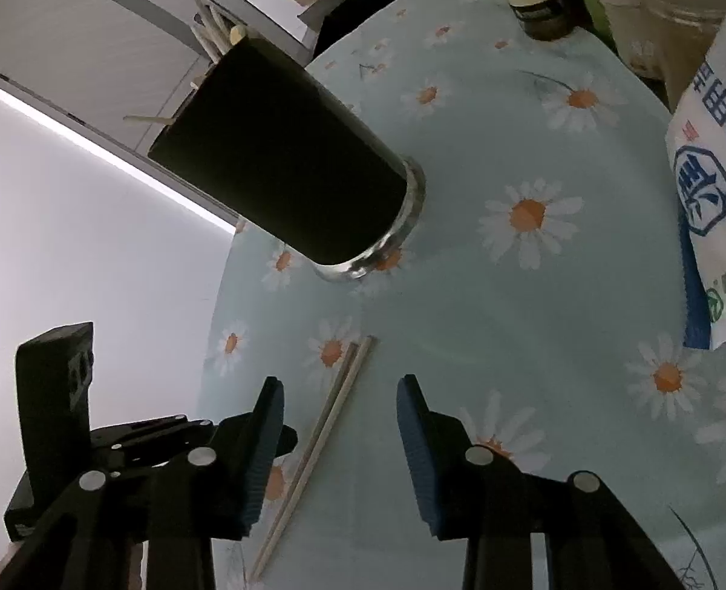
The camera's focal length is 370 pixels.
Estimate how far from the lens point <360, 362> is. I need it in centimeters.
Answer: approximately 23.0 cm
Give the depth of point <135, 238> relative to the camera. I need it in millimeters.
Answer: approximately 1380 mm
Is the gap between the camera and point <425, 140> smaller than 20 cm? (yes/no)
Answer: no
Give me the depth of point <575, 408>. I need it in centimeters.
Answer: approximately 13.7 cm
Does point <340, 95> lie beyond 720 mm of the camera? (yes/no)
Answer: no
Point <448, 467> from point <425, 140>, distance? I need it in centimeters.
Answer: approximately 26.8 cm
